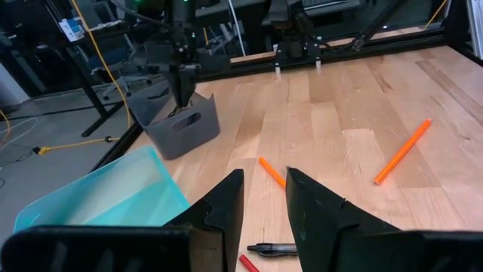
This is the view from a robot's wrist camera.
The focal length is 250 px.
Prompt: If the gripper shifted slightly left, as seen from its camera, would its distance to the orange pencil located at (378, 180) become larger or smaller?
Response: Larger.

Prompt: If the picture were rotated 90 degrees to the left, would the black pen located at (267, 249) sit below or above the orange pencil located at (378, 180)?
Response: Below.

Prompt: A scanner reads this picture one horizontal line at a time, beginning with the top line. Which of the black pen located at (267, 249) or the orange pencil located at (378, 180) does it reach first?
Response: The orange pencil.

